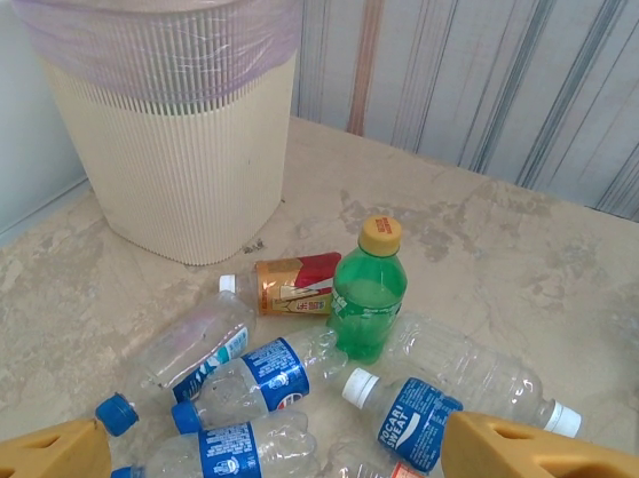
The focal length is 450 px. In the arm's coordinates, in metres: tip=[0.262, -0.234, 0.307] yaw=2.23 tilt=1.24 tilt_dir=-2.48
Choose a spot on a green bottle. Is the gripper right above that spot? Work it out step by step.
Green bottle: pixel (367, 300)
Where the gripper would land: below the image
Gap right in the image ~ 0.078 m
Gap up in the image ~ 0.203 m
Image right, in the arm's axes = (cos(yaw), sin(yaw)) = (cos(2.23), sin(2.23)) = (-0.612, 0.790)
Image up, in the arm's axes = (-sin(yaw), cos(yaw)) = (-0.790, -0.612)
Move = gap right * image right + gap up * image up = 0.078 * (-0.612, 0.790) + 0.203 * (-0.790, -0.612) = (-0.208, -0.063) m
Goal = tip + move = (0.262, -0.234) + (-0.208, -0.063) = (0.054, -0.297) m
Length of the move = sqrt((-0.208)**2 + (-0.063)**2) = 0.217 m
Lined up (within 0.02 m)? 0.217 >= 0.02, so no
